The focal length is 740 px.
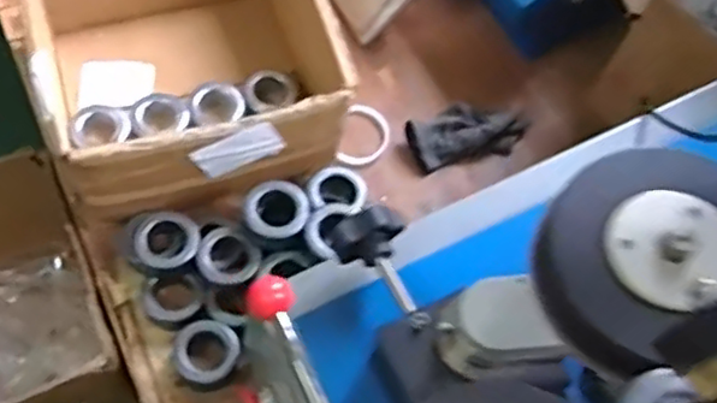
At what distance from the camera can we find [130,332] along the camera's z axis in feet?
2.681

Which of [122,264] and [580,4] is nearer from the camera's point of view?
[122,264]

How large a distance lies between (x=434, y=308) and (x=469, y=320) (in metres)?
0.055

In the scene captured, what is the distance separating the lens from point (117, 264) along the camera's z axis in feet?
2.777

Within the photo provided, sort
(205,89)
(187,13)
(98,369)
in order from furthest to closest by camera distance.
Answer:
(187,13)
(205,89)
(98,369)

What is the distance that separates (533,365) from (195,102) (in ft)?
1.785

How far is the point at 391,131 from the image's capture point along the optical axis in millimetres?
965

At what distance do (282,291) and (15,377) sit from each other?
2.064 feet

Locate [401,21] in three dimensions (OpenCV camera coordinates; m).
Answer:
(0.062, -0.265, 1.104)

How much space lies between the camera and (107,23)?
977mm

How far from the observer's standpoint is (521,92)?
1.059 m

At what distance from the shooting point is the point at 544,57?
1.065 m

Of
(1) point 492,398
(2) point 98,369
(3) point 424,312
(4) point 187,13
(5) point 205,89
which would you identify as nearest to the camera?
(1) point 492,398

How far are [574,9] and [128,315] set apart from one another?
0.672 m

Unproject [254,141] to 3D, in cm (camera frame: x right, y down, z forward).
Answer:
(-11.0, -6.4, 78.0)

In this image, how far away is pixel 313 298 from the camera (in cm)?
66.3

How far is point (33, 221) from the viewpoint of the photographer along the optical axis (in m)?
0.977

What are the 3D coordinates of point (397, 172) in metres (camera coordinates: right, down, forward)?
(0.049, -0.037, 0.955)

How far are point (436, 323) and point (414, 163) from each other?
0.424 metres

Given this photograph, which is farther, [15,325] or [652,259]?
[15,325]

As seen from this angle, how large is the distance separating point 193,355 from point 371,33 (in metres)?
0.504

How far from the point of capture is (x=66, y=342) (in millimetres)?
1028

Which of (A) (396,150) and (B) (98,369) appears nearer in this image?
(B) (98,369)
